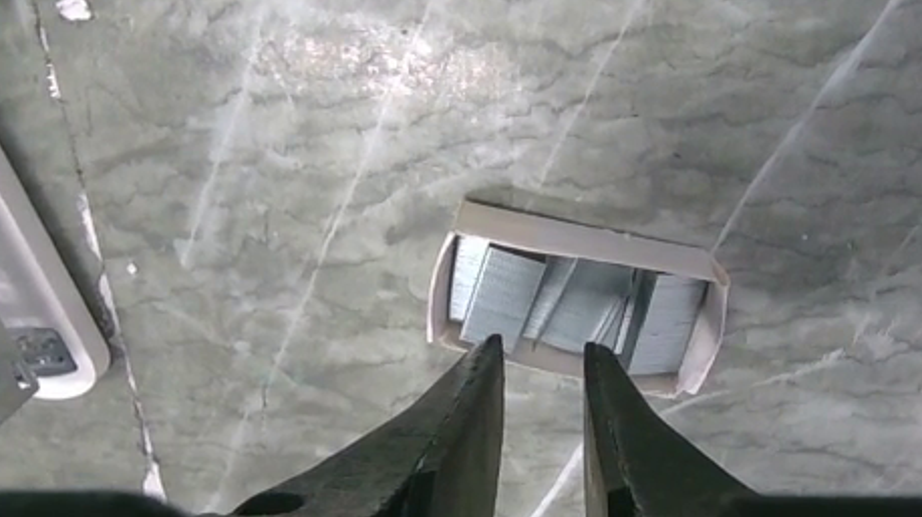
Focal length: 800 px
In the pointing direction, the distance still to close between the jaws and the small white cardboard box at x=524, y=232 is 32 mm.
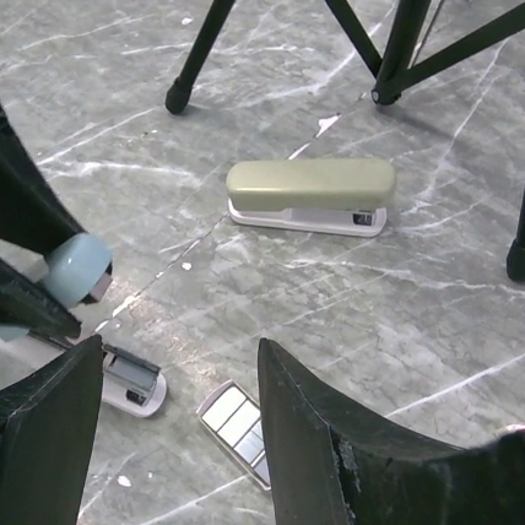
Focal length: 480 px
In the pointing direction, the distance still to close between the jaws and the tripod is 256 mm.
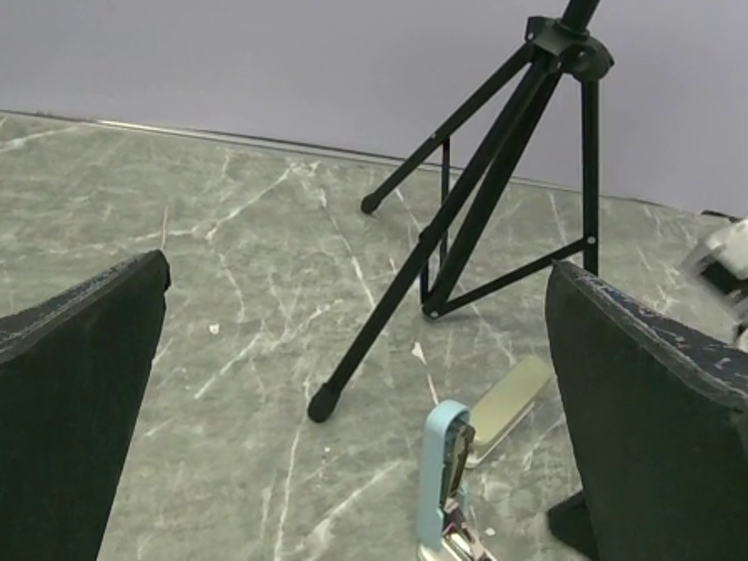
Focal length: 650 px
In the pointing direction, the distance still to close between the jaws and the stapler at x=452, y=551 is 7 mm.
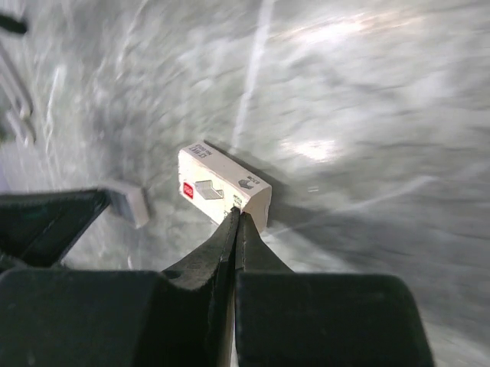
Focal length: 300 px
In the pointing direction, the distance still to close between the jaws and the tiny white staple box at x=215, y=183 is 14 mm.
